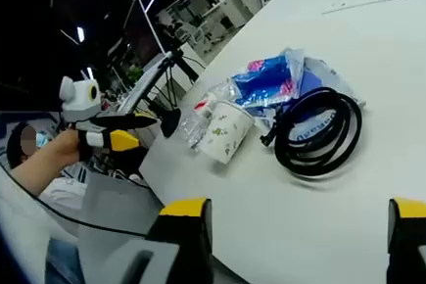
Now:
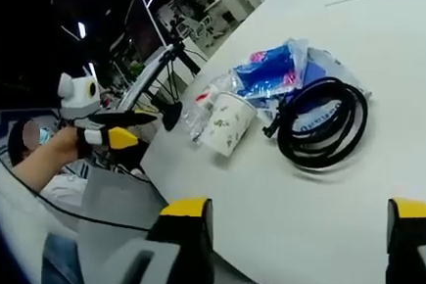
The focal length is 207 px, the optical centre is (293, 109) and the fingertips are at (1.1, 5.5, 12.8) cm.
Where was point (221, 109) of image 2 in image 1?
[220, 118]
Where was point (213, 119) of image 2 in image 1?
[212, 127]
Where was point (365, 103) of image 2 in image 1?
[359, 112]
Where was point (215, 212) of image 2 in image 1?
[214, 213]
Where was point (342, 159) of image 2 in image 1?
[337, 167]
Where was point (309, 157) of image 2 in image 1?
[306, 165]
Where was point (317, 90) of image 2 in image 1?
[313, 100]
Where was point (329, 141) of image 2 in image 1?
[324, 150]
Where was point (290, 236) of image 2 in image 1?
[287, 241]
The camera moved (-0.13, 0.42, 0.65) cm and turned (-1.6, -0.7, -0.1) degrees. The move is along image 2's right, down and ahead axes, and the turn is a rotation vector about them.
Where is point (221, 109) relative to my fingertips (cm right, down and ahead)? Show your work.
In image 1: (220, 118)
Lens distortion: small
Corrected for the turn = (220, 118) rotated by (1.6, 0.7, 0.1) degrees = (223, 112)
Parallax in y = 112 - 109 = 3 px, too small to triangulate
Estimated depth: about 28.0 cm
Right of the camera: about -10.2 cm
Down from the camera: about 0.0 cm
From the fingertips = (right, down, depth) - fingertips = (-10.2, 0.0, 28.0) - (1.1, 5.5, 12.8) = (-11.3, -5.5, 15.2) cm
Is that point where the fingertips would close? no
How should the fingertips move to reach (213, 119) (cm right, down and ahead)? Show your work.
In image 1: (212, 127)
Lens distortion: small
Corrected for the turn = (212, 127) rotated by (1.6, 0.7, 0.1) degrees = (215, 121)
Parallax in x = 215 - 213 = 2 px, too small to triangulate
Estimated depth: about 27.7 cm
Right of the camera: about -11.3 cm
Down from the camera: about 1.4 cm
From the fingertips = (right, down, depth) - fingertips = (-11.3, 1.4, 27.7) - (1.1, 5.5, 12.8) = (-12.4, -4.1, 14.9) cm
Is that point where the fingertips would close? no
